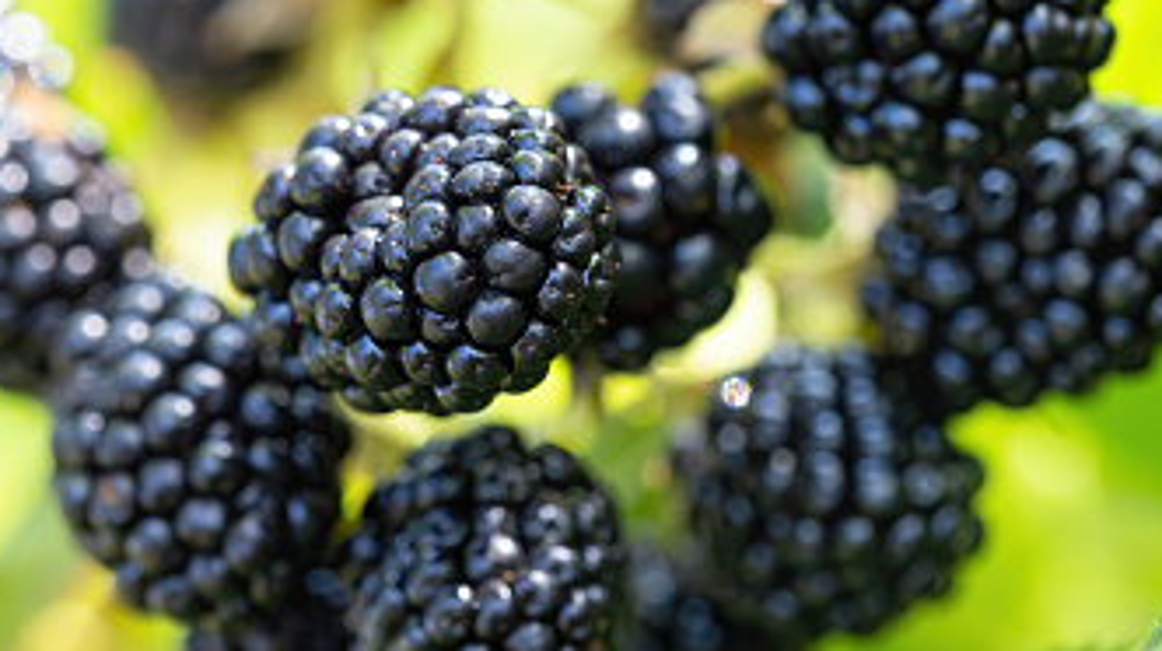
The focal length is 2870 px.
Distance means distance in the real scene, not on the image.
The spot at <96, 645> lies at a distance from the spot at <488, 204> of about 2.9 inches.
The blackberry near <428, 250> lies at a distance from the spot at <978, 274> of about 1.5 inches.
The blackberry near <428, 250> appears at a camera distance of 6.5 inches.
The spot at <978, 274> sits 7.1 inches from the camera.
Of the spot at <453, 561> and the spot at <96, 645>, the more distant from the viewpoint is the spot at <96, 645>.
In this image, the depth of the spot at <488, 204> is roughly 6.4 inches.
